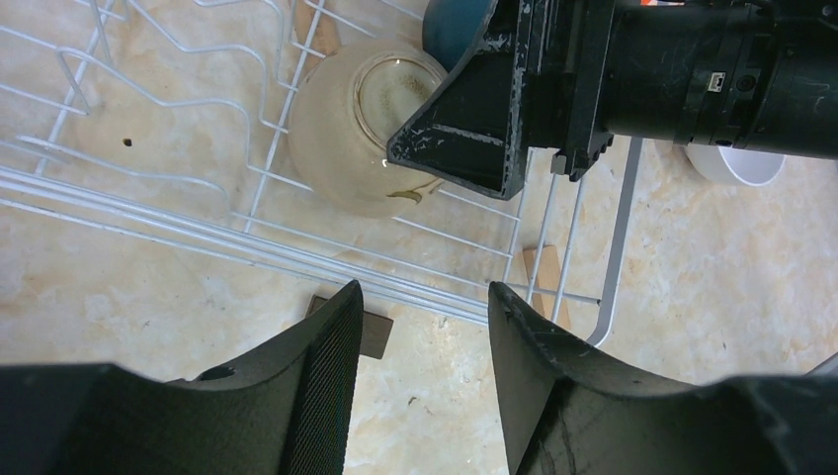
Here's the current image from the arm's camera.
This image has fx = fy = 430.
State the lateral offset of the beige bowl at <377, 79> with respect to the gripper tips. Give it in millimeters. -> left: 27
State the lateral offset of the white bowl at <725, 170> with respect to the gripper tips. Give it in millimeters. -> right: 285
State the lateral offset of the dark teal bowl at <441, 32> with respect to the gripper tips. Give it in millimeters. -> right: 10
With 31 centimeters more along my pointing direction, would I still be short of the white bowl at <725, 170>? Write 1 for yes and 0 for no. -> 0
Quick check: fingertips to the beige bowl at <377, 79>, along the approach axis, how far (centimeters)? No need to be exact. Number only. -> 14
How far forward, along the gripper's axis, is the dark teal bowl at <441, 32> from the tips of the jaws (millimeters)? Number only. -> 219
